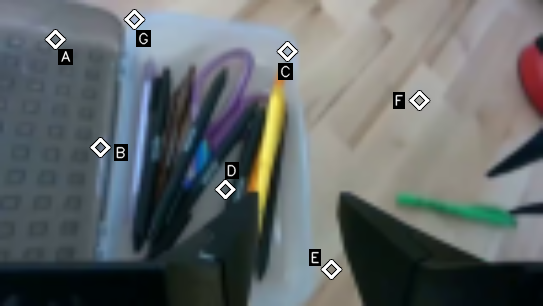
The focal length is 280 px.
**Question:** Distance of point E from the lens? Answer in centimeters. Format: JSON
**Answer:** {"estimate_cm": 22.8}

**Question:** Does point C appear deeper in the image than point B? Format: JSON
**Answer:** {"estimate": true}

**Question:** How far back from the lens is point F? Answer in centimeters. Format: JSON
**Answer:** {"estimate_cm": 30.5}

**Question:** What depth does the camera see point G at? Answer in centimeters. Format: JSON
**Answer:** {"estimate_cm": 24.1}

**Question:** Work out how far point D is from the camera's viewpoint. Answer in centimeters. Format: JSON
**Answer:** {"estimate_cm": 22.2}

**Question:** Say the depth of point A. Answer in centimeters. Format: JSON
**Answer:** {"estimate_cm": 21.6}

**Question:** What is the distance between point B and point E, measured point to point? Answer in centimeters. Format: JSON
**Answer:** {"estimate_cm": 20.6}

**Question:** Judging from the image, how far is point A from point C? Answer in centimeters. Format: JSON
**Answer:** {"estimate_cm": 19.6}

